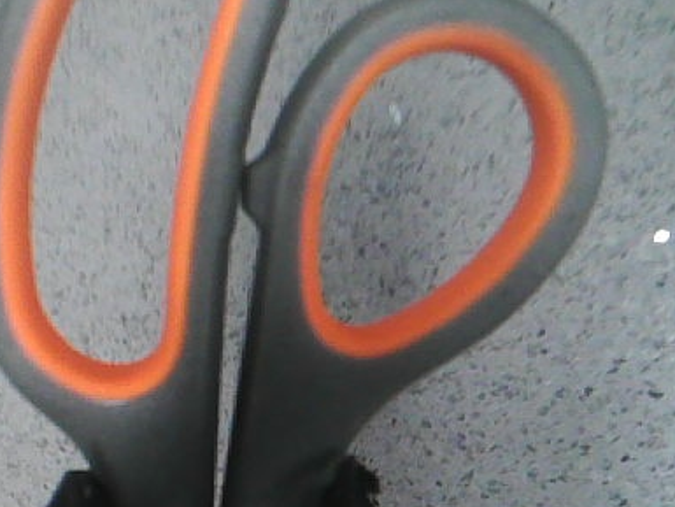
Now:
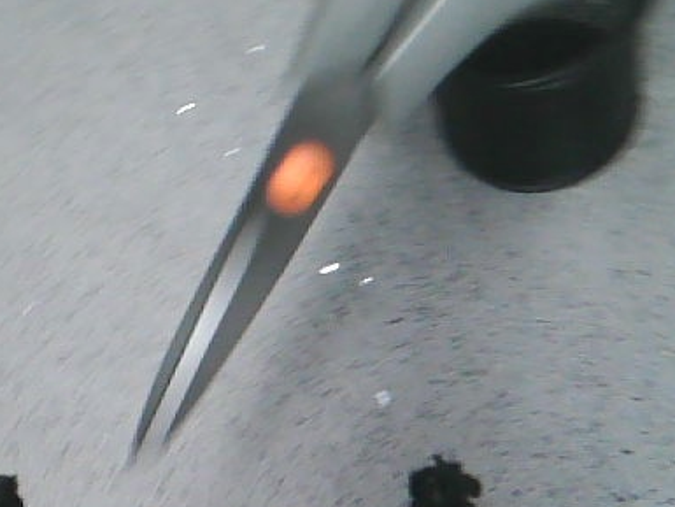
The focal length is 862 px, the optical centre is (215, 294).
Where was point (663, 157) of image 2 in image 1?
out of view
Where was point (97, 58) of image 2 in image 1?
out of view
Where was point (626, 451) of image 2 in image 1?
out of view
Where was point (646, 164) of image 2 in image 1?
out of view
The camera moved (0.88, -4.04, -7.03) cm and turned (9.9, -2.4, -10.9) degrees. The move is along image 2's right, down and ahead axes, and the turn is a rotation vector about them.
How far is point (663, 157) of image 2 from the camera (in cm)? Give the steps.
Same point in image 1: out of view, so can't triangulate
Depth ≈ 35.0 cm
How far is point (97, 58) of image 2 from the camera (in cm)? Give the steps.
Same point in image 1: out of view, so can't triangulate
Depth ≈ 47.7 cm
